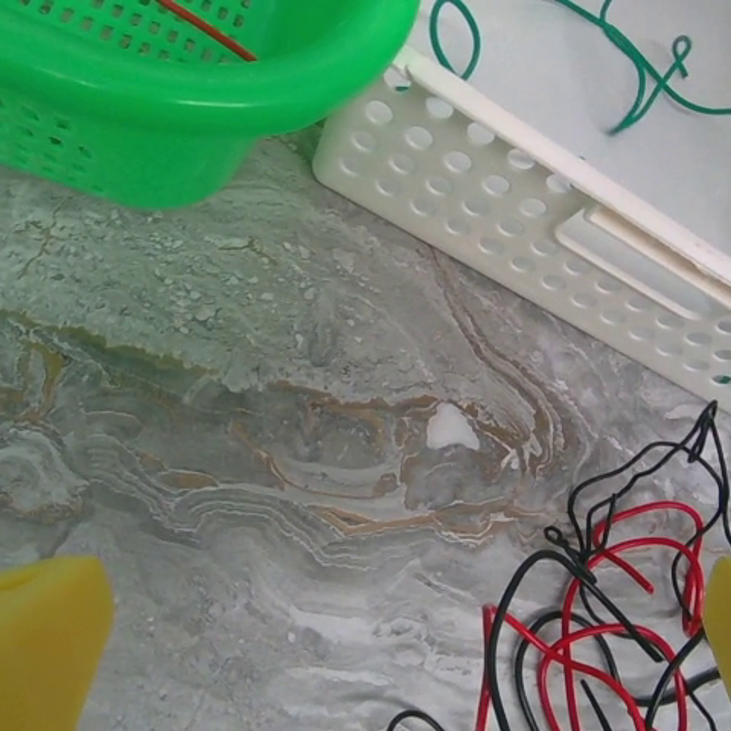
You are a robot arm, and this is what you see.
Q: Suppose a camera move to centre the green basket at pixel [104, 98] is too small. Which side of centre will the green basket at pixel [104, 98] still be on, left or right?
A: left
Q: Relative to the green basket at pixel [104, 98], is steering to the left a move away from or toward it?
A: toward
